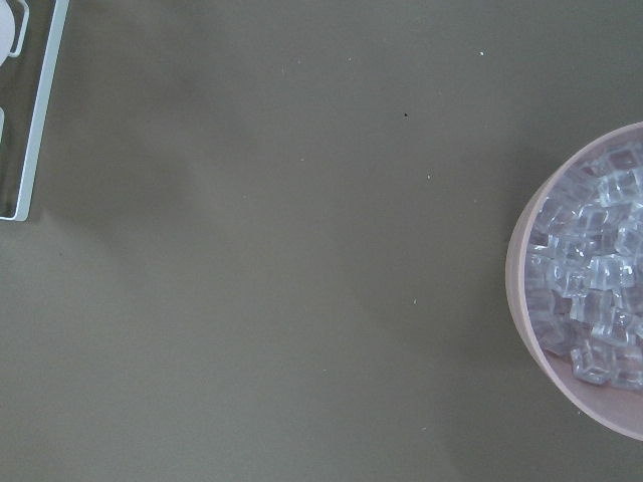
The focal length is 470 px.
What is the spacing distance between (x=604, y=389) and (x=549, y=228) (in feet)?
0.420

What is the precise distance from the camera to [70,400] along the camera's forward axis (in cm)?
36.6

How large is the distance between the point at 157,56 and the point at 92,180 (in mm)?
112

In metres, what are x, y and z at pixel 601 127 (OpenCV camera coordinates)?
(0.227, -0.095, 0.378)

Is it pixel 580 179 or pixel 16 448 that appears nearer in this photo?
pixel 580 179

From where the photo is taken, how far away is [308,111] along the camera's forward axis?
0.376 m

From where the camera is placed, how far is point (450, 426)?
0.369 meters

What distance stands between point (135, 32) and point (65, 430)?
1.055ft

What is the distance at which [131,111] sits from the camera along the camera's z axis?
37.4 cm

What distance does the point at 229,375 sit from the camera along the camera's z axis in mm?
368

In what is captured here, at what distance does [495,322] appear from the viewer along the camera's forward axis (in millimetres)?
372

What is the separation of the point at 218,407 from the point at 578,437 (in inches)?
11.26

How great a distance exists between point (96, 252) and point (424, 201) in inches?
10.38

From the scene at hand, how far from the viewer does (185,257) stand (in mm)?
371

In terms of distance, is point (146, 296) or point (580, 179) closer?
point (580, 179)

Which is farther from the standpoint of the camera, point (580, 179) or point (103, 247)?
point (103, 247)

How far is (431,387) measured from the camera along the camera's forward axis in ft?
1.213

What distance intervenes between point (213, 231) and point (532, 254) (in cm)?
23.7

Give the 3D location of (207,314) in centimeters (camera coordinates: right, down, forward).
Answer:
(-9.1, 5.6, 37.0)

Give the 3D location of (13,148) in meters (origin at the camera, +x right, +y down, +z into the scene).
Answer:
(-0.244, -0.076, 0.368)

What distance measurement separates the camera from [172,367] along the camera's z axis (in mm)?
368
